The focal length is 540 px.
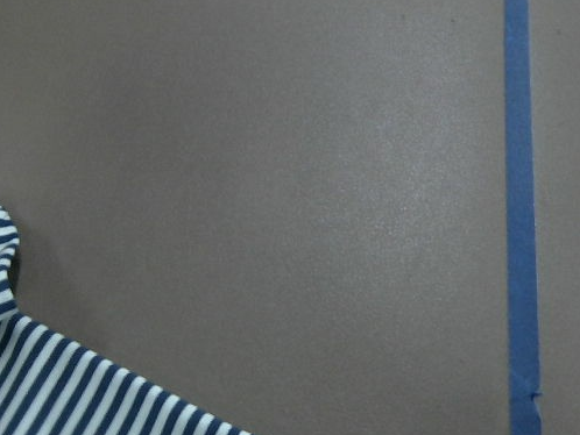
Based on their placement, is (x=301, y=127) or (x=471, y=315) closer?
(x=471, y=315)

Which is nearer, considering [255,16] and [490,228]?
[490,228]

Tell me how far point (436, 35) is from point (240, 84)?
84mm

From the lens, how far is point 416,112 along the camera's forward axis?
21.2cm

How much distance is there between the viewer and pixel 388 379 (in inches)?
6.82

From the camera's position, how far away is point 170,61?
221mm

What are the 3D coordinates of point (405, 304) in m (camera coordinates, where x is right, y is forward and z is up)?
(0.040, 0.183, -0.030)

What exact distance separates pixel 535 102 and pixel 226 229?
13.1 cm

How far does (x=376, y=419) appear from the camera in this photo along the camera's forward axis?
16.9 cm

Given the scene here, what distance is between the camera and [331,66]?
22.0 cm

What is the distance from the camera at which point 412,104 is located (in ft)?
0.70

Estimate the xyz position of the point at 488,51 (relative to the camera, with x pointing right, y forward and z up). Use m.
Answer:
(0.082, 0.223, 0.068)

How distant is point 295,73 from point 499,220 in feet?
0.32

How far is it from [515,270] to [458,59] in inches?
3.56

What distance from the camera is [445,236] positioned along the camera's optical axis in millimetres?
192

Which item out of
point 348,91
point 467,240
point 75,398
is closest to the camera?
point 75,398

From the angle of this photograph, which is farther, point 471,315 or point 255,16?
point 255,16

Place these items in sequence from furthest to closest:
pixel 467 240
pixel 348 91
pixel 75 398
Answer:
pixel 348 91 > pixel 467 240 > pixel 75 398

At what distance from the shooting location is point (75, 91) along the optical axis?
215mm

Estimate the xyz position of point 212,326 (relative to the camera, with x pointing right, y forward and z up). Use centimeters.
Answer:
(-2.6, 18.0, -3.7)

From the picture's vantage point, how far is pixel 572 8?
232 mm

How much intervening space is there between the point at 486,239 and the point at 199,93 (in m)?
0.12

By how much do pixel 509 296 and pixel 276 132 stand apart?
103mm
